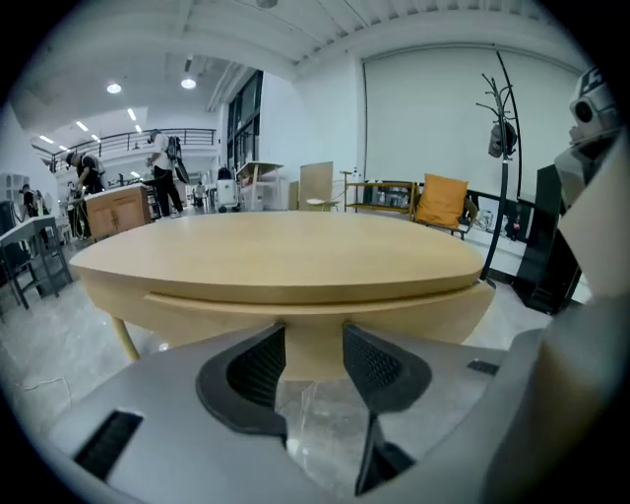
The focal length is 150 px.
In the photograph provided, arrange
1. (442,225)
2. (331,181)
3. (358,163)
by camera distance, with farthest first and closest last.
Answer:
(331,181), (358,163), (442,225)

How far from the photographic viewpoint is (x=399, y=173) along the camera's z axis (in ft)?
4.907

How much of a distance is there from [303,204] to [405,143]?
1.659 meters

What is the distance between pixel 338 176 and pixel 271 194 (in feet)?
4.422

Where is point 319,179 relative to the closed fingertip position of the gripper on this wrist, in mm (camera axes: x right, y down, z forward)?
(61, -1084, 1925)

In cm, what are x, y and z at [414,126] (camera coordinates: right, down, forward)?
(112.6, -140.1, 119.4)

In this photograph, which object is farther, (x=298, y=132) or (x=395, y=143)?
(x=298, y=132)

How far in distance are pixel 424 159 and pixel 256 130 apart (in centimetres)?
428.4

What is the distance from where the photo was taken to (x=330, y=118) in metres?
1.642

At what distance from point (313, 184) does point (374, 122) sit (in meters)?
1.199

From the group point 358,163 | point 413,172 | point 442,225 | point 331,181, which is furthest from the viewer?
point 331,181

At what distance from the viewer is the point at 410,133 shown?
1.253 meters

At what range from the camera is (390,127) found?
54.24 inches

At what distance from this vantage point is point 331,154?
1809mm

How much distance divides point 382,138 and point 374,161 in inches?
12.50

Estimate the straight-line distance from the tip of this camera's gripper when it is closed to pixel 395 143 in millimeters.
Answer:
2082

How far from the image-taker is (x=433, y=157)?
3.880 feet

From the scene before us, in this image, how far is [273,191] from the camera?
99.82 inches

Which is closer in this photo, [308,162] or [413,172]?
[413,172]

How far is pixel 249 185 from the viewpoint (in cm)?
235.6

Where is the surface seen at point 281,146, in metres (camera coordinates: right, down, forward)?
(-0.628, -1.961, 2.423)

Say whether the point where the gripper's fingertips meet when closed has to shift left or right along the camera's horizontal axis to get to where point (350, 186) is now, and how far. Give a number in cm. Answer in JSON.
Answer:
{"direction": "right", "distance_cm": 44.3}

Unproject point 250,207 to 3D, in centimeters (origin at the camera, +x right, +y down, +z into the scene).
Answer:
(-105.5, -71.9, 229.4)

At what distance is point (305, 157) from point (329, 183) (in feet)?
2.206

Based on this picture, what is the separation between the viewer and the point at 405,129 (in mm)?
1277

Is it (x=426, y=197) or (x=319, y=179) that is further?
(x=319, y=179)
